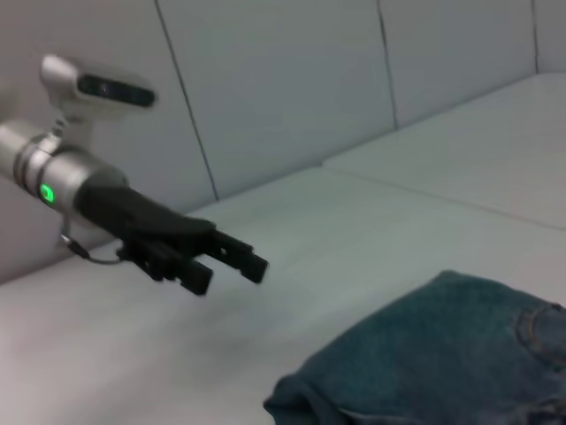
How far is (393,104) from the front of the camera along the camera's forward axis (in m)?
1.134

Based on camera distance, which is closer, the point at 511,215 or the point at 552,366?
the point at 552,366

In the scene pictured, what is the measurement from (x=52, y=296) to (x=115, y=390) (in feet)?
1.031

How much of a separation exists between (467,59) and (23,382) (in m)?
1.042

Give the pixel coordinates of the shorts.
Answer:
[441, 355]

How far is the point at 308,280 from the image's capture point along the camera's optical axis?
609mm

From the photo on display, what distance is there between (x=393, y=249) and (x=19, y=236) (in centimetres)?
61.9

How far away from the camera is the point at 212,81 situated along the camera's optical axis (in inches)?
37.23

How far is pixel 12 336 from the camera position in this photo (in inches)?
26.51

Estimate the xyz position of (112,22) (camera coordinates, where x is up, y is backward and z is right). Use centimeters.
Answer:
(29.8, -84.4, -27.5)

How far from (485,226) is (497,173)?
0.177m

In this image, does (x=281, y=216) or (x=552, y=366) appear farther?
(x=281, y=216)

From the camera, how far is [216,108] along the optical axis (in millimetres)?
964

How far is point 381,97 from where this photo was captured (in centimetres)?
111.6

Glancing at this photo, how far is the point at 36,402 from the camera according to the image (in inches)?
20.54

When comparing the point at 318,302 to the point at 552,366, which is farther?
the point at 318,302

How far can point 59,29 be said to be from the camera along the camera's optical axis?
81.4 centimetres

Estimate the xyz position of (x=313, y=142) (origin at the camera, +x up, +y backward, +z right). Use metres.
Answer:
(0.143, -1.080, 0.050)
